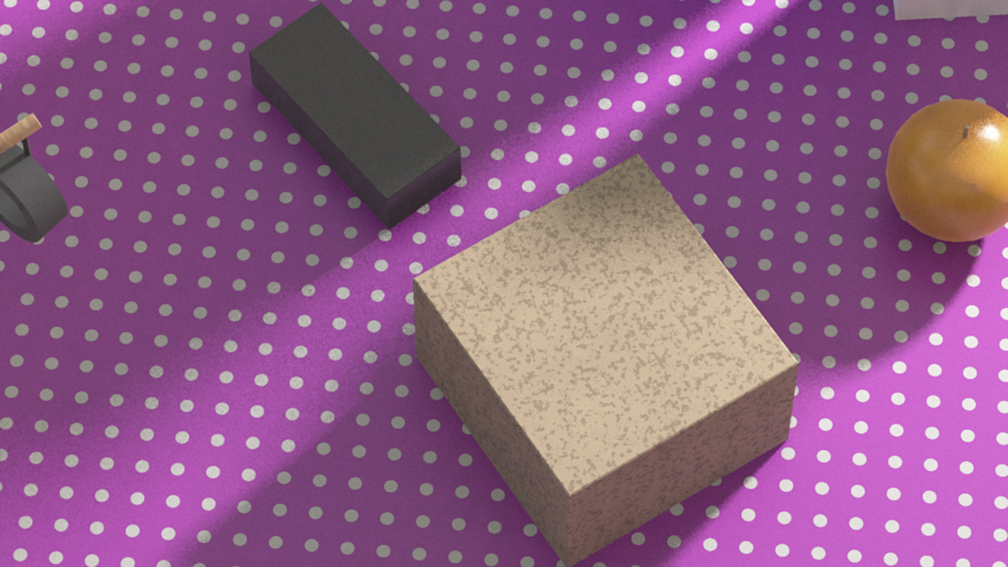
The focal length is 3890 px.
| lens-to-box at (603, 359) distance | 6.3 ft |
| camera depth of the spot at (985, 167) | 6.6 ft |
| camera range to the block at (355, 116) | 6.8 ft |
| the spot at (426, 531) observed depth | 6.5 ft |
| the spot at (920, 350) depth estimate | 6.7 ft |
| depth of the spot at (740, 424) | 6.4 ft |
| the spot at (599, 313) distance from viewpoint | 6.4 ft |
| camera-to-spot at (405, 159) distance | 6.7 ft |
